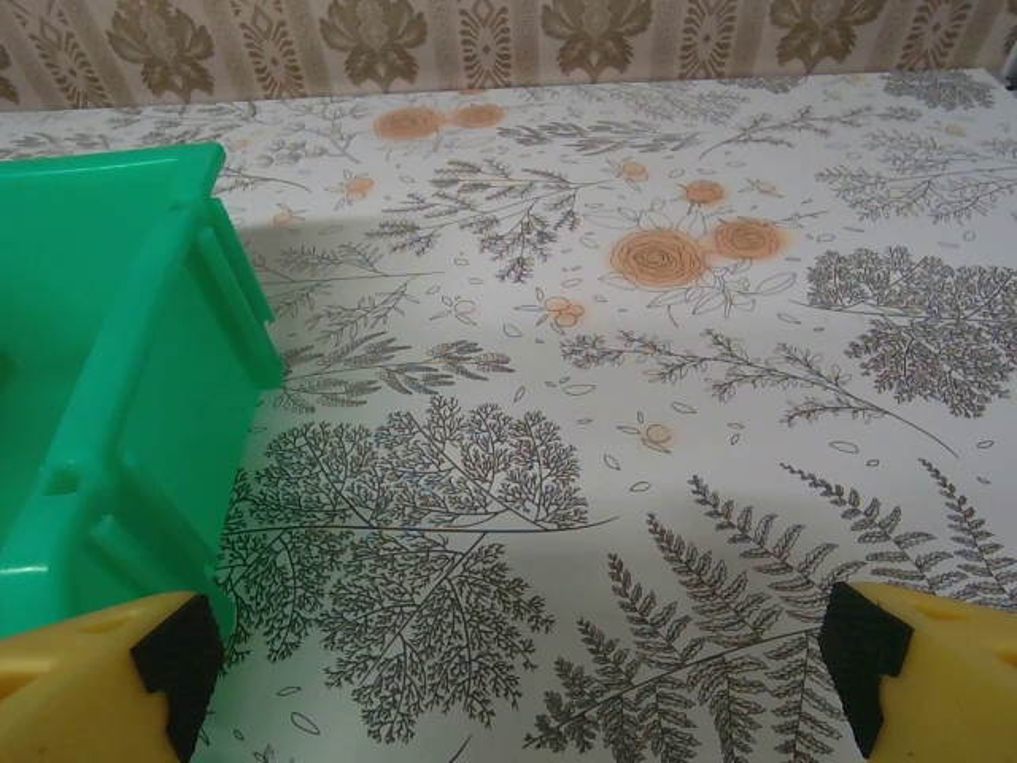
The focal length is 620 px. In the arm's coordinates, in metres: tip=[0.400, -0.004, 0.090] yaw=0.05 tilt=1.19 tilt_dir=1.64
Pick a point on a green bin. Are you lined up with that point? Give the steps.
Green bin: at (112, 367)
Going straight down, the gripper lands at: (538, 742)
Gap right in the image ~ -0.086 m
Gap up in the image ~ 0.055 m
Image right, in the arm's axes = (cos(yaw), sin(yaw)) = (cos(0.05), sin(0.05)) = (0.999, 0.050)
Image up, in the arm's axes = (-sin(yaw), cos(yaw)) = (-0.050, 0.999)
Move = gap right * image right + gap up * image up = -0.086 * (0.999, 0.050) + 0.055 * (-0.050, 0.999) = (-0.089, 0.051) m
Target = tip + move = (0.400, -0.004) + (-0.089, 0.051) = (0.311, 0.047) m
Length of the move = sqrt((-0.089)**2 + 0.051**2) = 0.103 m
Lined up (within 0.02 m)? 0.103 >= 0.02, so no
